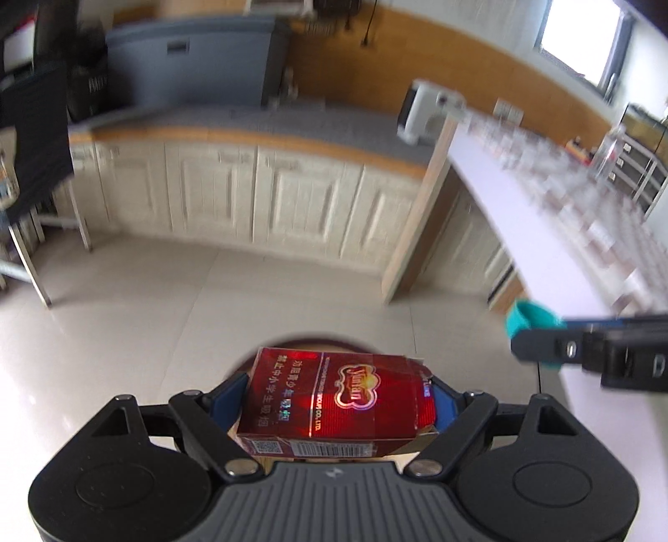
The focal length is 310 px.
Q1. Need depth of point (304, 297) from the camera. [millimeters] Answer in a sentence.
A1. Measured from the camera, point (304, 297) is 1141mm away.

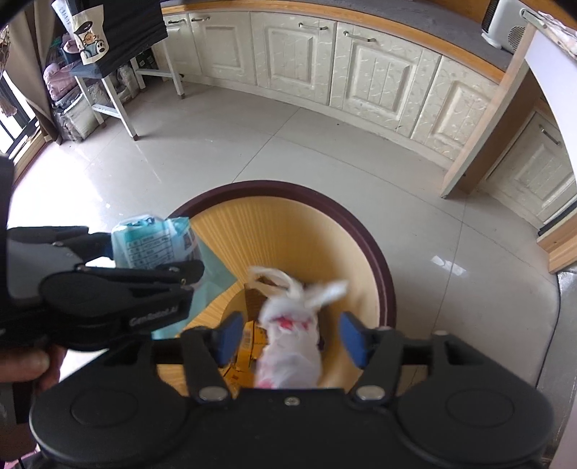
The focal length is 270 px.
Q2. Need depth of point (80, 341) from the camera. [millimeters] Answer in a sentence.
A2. Measured from the camera, point (80, 341) is 83mm away.

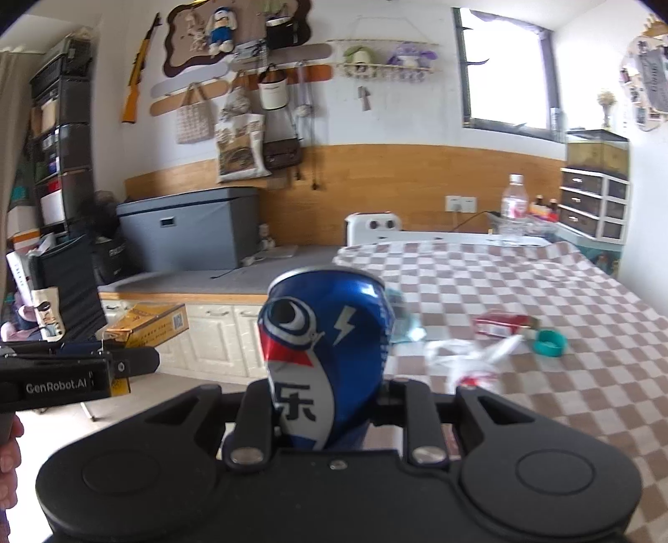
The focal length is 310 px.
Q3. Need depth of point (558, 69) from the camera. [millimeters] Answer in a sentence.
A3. Measured from the camera, point (558, 69) is 1189mm away.

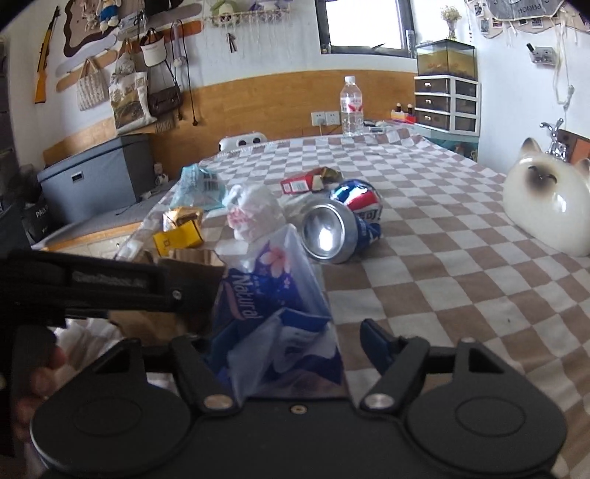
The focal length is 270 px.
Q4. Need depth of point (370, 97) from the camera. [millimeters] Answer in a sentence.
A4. Measured from the camera, point (370, 97) is 1493mm away.

